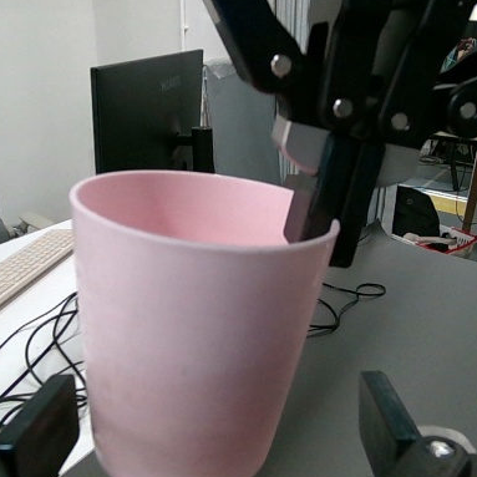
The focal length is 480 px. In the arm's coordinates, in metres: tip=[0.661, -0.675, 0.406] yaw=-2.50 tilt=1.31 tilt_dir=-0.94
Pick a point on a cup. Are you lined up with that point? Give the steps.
Cup: at (198, 366)
Going straight down, the gripper lands at: (220, 415)
Offset right in the image ≈ -0.006 m
Offset up in the image ≈ -0.007 m, ignoring height (the point only appears above the landing spot because of the viewpoint)
Image right, in the arm's axes = (cos(yaw), sin(yaw)) = (cos(-2.50), sin(-2.50)) = (-0.801, -0.598)
Image up, in the arm's axes = (-sin(yaw), cos(yaw)) = (0.598, -0.801)
Move = offset right * image right + offset up * image up = -0.006 * (-0.801, -0.598) + (-0.007) * (0.598, -0.801) = (0.001, 0.009) m
Goal = tip + move = (0.661, -0.675) + (0.001, 0.009) = (0.662, -0.666) m
Distance to move = sqrt(0.001^2 + 0.009^2) = 0.009 m
Lined up (within 0.02 m)? 0.009 < 0.02, so yes
